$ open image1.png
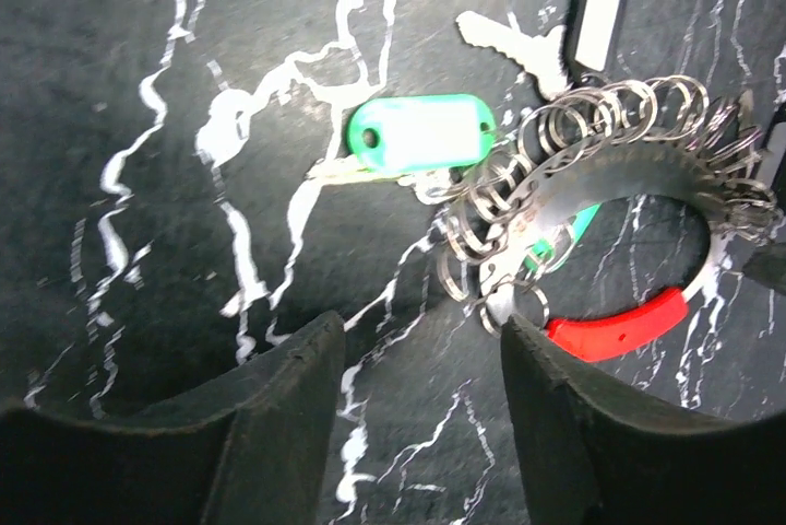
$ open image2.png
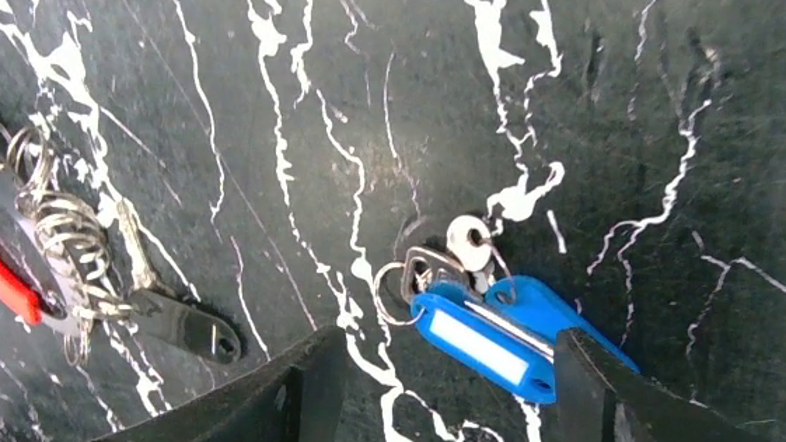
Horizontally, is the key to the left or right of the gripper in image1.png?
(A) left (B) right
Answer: (B) right
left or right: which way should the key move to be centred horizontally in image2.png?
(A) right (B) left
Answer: (A) right
